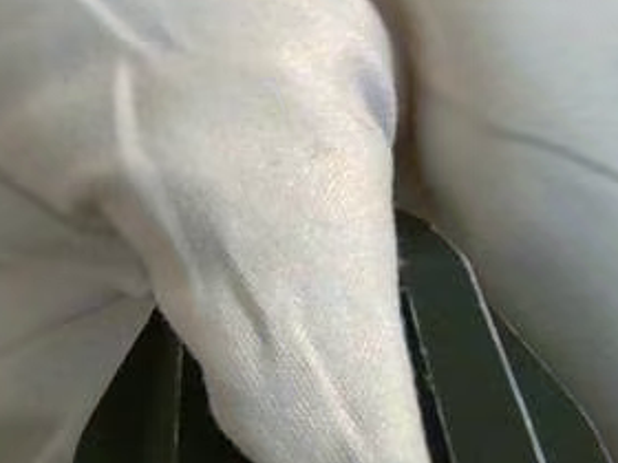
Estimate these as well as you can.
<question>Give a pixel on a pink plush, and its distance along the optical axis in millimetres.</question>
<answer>I can't find the pink plush in this picture.</answer>
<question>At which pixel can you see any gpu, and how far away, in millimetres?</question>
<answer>I can't find the gpu in this picture.</answer>
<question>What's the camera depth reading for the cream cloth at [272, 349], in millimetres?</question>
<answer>61 mm</answer>
